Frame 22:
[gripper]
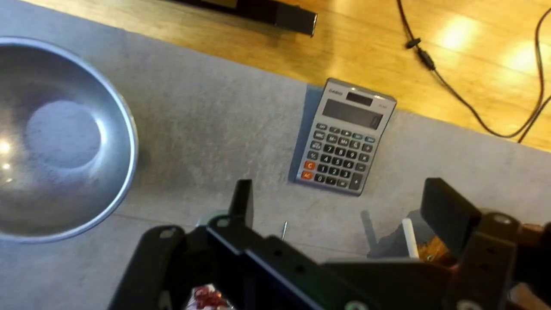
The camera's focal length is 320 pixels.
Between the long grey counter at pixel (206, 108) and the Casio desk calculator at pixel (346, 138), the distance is 188 millimeters.
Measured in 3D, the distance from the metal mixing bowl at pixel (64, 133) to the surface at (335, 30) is 374 millimeters.
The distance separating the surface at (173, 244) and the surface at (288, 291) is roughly 44 millimeters.
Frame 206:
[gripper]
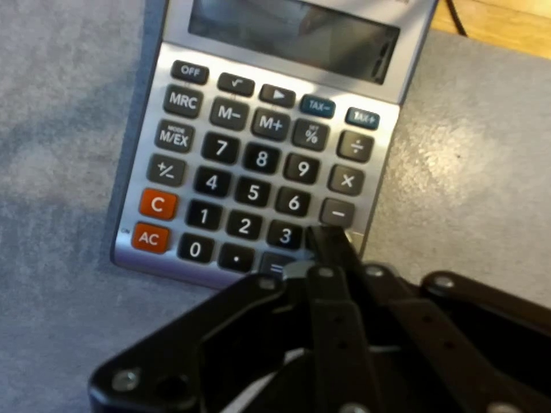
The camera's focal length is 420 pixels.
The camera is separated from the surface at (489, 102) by 200 millimeters.
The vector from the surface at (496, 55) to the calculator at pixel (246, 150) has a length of 125 millimeters.
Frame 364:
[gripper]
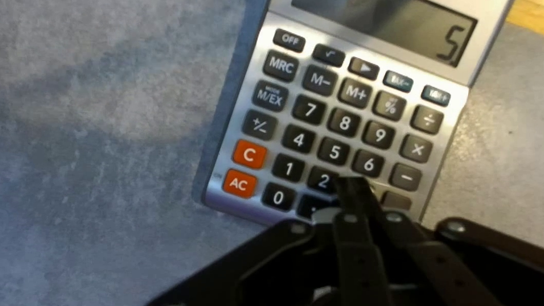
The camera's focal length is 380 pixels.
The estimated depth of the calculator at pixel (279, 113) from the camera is 173 millimeters.
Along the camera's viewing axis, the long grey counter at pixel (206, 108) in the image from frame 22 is 402 millimeters out.
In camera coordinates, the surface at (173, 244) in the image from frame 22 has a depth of 102 millimeters.
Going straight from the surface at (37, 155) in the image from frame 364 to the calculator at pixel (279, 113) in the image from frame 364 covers 116 millimeters.
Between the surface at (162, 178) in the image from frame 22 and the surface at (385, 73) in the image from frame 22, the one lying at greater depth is the surface at (385, 73) in the image from frame 22.
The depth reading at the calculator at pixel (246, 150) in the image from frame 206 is 171 millimeters.
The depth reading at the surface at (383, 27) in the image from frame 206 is 172 millimeters.
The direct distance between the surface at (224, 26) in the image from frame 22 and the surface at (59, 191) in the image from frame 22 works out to 284 millimeters.
